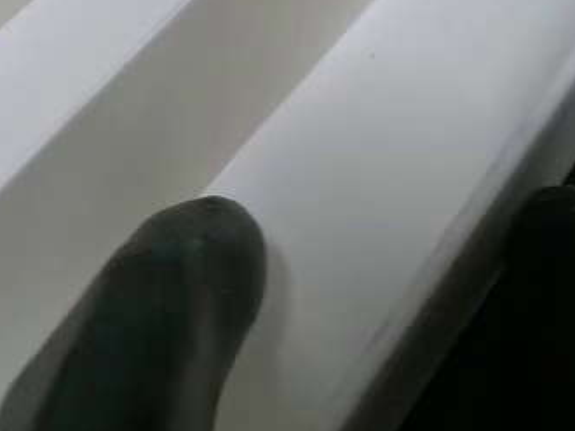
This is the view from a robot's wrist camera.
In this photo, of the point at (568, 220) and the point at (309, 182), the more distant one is the point at (309, 182).
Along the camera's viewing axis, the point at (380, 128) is five inches out.
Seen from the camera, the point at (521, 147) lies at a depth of four inches.
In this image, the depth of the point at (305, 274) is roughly five inches.
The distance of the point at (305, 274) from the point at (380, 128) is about one inch.
